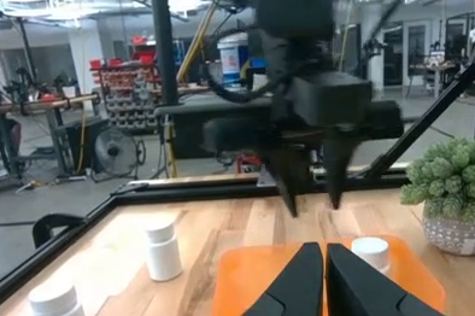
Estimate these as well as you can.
the cap @ [52, 300] lateral side vs the fingertips	left
Cam view up-or-down from the tool axis for the cap @ [52, 300]	down
distance from camera to the cap @ [52, 300]	31.0cm
